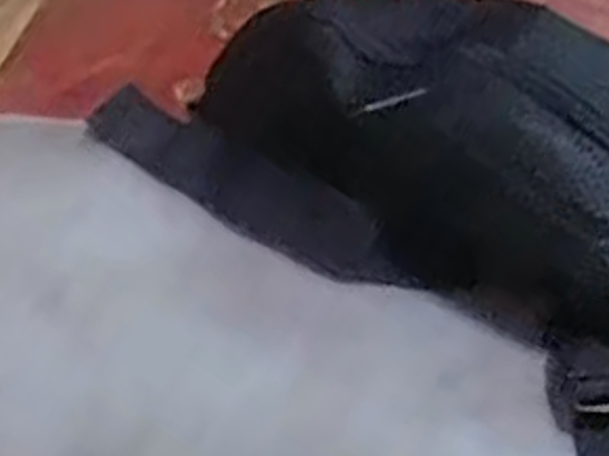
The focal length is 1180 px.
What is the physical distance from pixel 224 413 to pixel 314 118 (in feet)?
0.45

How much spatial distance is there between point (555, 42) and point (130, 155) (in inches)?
8.88

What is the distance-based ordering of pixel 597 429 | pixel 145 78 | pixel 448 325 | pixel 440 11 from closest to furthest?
pixel 597 429, pixel 448 325, pixel 440 11, pixel 145 78

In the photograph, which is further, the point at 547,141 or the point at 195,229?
the point at 195,229

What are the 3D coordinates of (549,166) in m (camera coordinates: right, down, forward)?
(0.097, -0.024, 0.474)

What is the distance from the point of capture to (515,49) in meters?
0.52

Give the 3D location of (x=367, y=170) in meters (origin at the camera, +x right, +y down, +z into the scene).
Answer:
(0.028, -0.025, 0.524)

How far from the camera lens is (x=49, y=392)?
50.2cm

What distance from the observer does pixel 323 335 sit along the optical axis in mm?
517

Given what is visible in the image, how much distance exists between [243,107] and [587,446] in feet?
0.70

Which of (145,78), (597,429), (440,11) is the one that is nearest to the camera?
(597,429)

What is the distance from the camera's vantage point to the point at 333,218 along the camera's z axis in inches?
21.68

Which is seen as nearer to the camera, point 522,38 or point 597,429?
point 597,429

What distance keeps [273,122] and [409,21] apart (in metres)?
0.08

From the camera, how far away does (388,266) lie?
1.773 ft

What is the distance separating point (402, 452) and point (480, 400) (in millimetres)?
40

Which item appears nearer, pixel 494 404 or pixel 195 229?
pixel 494 404

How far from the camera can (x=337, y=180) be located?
0.54 m

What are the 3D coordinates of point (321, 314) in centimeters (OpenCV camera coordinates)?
(0.7, 3.9, 52.4)

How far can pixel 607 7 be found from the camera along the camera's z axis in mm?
683

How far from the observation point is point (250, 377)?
503 millimetres

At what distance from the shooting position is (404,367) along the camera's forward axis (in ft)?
1.65

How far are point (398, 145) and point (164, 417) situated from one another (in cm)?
15.3
